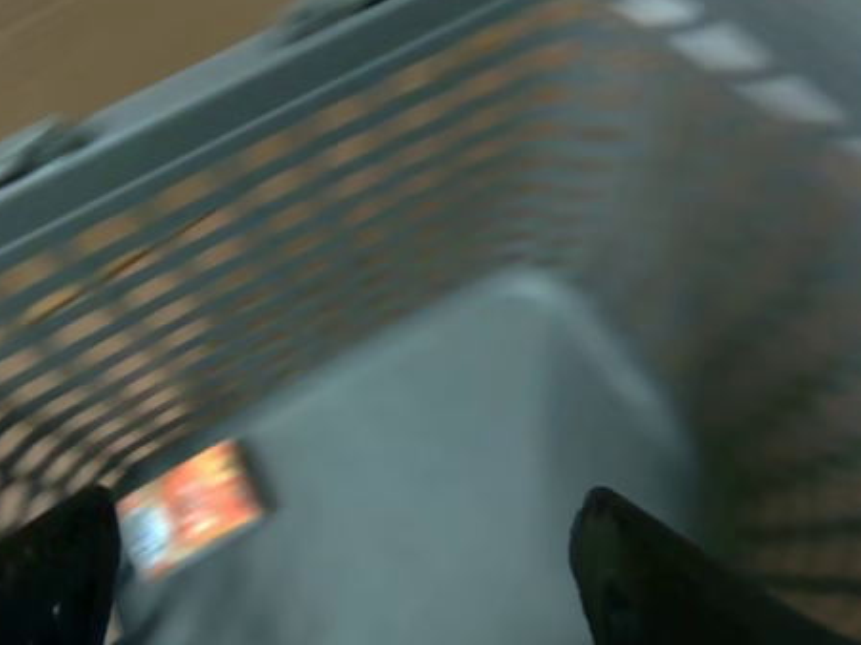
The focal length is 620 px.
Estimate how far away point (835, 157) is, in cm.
23.1
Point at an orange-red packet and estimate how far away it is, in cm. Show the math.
Location: (195, 504)
Edge pixels: (167, 474), (210, 548)
Size in the image = √((210 − 167)² + (548 − 474)²) = 86 px
True size ≈ 5.2 cm
Distance from the camera = focal length × true size ÷ size in the image = 620 × 5.2 ÷ 86 = 37.5 cm
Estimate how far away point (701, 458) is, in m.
0.372
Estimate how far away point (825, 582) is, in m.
0.272
